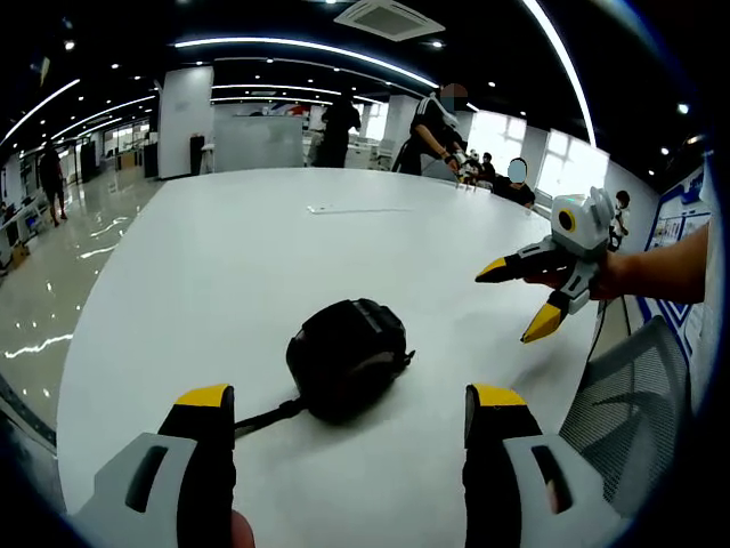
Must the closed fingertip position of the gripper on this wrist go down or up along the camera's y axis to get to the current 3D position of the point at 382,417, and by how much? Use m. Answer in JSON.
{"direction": "down", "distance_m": 0.056}

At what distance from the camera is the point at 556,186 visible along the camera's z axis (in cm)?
374.7

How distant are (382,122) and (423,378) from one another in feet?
22.49

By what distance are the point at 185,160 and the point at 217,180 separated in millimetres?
3692

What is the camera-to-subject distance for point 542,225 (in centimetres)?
109.2

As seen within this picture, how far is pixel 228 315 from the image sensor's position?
0.24 metres

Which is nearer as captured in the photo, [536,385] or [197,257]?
[536,385]

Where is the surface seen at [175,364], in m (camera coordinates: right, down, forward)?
(-0.175, 0.082, 0.167)

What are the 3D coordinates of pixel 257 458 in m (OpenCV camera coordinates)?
(-0.074, 0.129, 0.125)

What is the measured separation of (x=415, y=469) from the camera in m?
0.14

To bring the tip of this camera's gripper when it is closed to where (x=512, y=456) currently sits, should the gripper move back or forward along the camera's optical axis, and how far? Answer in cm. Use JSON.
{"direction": "back", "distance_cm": 6.4}

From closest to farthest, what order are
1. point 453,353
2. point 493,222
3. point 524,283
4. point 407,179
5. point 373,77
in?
1. point 453,353
2. point 524,283
3. point 493,222
4. point 407,179
5. point 373,77

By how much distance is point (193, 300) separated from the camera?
241 millimetres

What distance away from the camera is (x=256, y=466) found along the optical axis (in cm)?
12.0

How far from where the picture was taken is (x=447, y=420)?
6.88 inches

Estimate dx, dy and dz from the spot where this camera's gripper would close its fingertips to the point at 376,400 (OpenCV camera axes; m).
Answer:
(0.011, 0.046, 0.072)

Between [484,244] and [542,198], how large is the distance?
506.6 cm

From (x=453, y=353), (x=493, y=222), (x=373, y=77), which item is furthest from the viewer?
(x=373, y=77)

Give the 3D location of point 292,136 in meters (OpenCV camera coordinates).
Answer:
(-0.328, -0.684, 0.993)

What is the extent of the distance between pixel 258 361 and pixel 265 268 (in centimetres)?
15.7

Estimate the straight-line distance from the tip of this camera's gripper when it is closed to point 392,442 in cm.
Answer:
8.4

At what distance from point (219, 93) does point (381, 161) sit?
4356mm

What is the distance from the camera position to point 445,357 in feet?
0.78

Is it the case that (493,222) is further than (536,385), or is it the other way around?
(493,222)

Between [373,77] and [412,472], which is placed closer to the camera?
[412,472]

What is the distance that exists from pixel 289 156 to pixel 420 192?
63.7cm

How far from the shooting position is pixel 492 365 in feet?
0.76
